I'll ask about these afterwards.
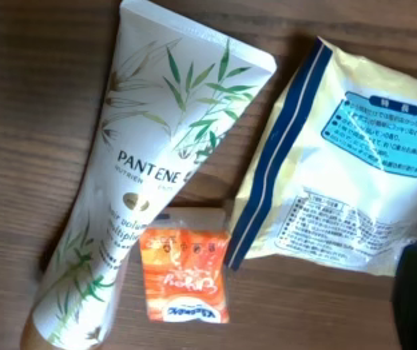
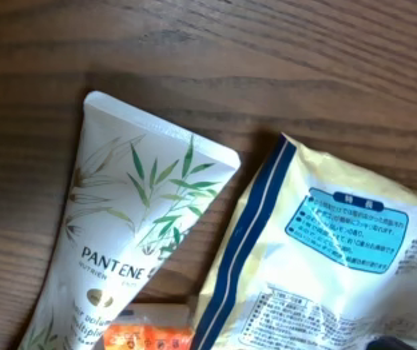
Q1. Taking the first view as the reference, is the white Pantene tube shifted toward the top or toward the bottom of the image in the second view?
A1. toward the bottom

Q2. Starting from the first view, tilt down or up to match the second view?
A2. up

